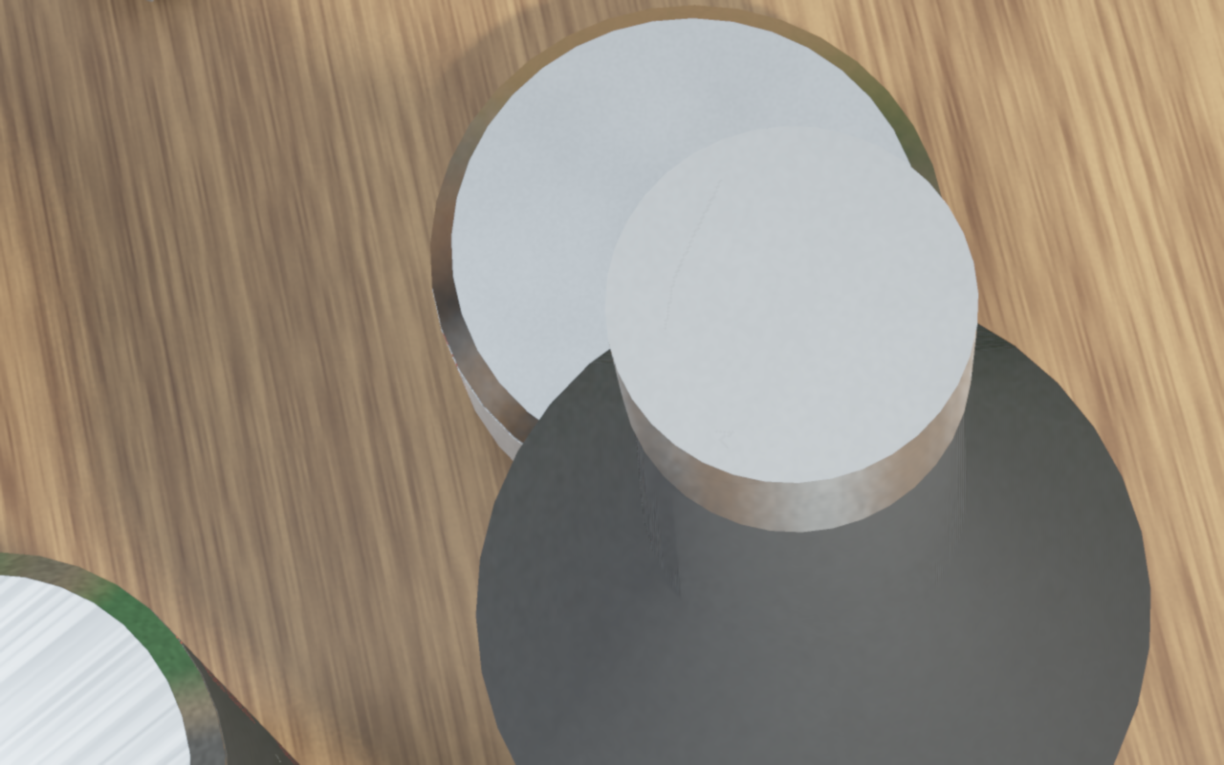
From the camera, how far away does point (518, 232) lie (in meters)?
0.559

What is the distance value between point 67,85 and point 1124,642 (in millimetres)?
292

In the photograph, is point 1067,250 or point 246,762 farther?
point 1067,250

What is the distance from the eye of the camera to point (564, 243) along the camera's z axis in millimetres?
558

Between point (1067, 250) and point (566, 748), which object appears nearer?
point (566, 748)

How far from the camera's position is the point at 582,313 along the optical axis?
555 mm

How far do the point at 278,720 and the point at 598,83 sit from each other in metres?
0.120

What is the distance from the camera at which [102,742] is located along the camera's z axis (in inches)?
17.80

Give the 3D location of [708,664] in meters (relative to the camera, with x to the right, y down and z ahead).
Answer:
(0.010, 0.028, 0.339)

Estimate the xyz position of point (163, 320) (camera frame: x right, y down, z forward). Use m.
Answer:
(-0.078, -0.011, 0.597)

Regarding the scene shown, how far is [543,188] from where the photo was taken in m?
0.561

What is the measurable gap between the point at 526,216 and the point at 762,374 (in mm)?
289

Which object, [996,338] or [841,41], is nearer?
[996,338]

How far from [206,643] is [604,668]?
23.7 centimetres

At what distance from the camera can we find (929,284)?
275 millimetres

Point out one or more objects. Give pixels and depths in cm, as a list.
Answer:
- bottle [809, 499]: 27.7 cm

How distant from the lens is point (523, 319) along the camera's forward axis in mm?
555

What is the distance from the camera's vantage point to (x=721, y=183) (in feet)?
0.913
